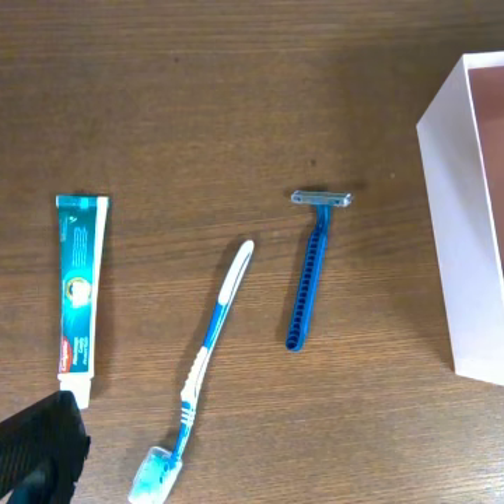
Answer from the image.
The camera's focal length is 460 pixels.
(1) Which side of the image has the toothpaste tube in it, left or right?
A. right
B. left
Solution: B.
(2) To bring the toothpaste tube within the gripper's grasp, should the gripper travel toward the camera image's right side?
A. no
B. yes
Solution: A.
